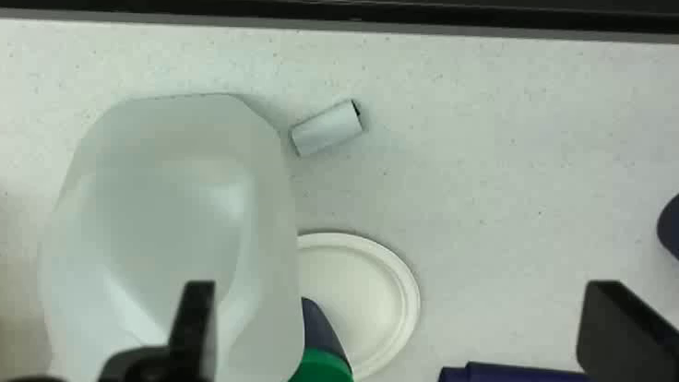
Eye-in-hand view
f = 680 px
[request] Give the depth of the point at x=164, y=54 relative to the camera. (in centimetres) Roughly is fine.
[reply] about 49 cm
[request] Which one is less deep in the scene, the point at x=443, y=323 or the point at x=72, y=172?
[reply] the point at x=72, y=172
[request] So how far is the point at x=561, y=227 from the point at x=459, y=234? (in centimetres) Roughly is fine.
[reply] about 9 cm
[request] is the point at x=463, y=50 more distant from the lens than the point at x=561, y=227
[reply] no
[request] Could you estimate how far the point at x=459, y=234 is from the camera? (in centimetres) Roughly is fine.
[reply] about 61 cm
[request] From this vantage point, how far off is the point at x=4, y=326? (in centimetres) Roughly is fine.
[reply] about 58 cm
